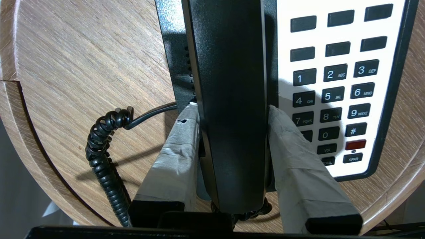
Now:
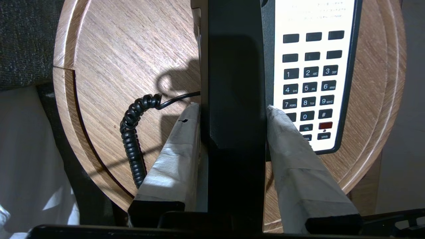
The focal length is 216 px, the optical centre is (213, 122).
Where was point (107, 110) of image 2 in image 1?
[67, 129]
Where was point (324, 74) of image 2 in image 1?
[355, 75]
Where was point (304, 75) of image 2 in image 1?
[325, 79]
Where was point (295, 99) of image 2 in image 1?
[311, 113]
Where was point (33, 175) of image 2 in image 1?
[26, 185]
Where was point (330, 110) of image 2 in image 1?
[364, 124]
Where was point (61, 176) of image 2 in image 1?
hidden
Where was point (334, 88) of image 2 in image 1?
[370, 94]
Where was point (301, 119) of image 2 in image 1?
[320, 138]
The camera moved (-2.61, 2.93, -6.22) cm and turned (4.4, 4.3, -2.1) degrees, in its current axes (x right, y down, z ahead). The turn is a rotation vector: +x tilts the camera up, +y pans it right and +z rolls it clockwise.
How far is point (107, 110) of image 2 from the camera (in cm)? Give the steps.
Same point in image 1: (67, 129)
Lens distortion: small
Corrected for the turn = (67, 129) rotated by (-4.4, -4.3, 2.1) degrees = (41, 141)
Parallax in x = 41 - 107 = -66 px
Pixels from centre = 41 - 213 = -172 px
Depth = (focal length * move right - pixels from centre * move ahead) / parallax = (216 * (-2.61) - (-172) * (-6.22)) / (-66) = (-563.76 - 1069.84) / (-66) = -1633.6 / (-66) = 24.8 cm
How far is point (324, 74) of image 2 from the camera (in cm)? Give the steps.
Same point in image 1: (355, 75)
Lens distortion: small
Corrected for the turn = (355, 75) rotated by (-4.4, -4.3, 2.1) degrees = (332, 98)
Parallax in y = 98 - 74 = 24 px
Pixels from centre = 98 - 122 = -24 px
Depth = (focal length * move down - pixels from centre * move ahead) / parallax = (216 * 2.93 - (-24) * (-6.22)) / 24 = (632.88 - 149.28) / 24 = 483.6 / 24 = 20.2 cm
